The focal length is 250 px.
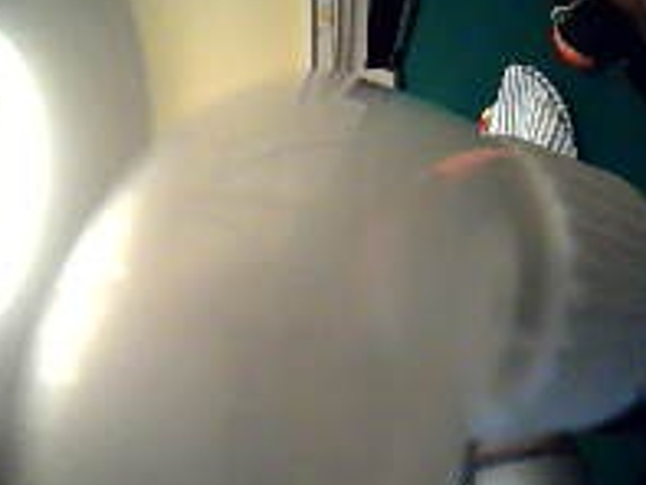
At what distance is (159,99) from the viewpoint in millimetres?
2675

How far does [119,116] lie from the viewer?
234.3 centimetres

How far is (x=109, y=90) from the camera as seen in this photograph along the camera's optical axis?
2.128 meters

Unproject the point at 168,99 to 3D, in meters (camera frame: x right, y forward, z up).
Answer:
(-1.925, 2.694, 1.897)

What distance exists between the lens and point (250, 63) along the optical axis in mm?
2537

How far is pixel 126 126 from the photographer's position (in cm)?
245.2

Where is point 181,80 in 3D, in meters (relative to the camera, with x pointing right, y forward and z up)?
(-1.687, 2.571, 2.067)

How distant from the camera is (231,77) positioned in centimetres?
261.6

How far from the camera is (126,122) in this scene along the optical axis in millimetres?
2442

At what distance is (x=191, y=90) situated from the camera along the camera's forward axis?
2657 millimetres

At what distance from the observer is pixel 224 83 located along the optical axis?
8.707ft
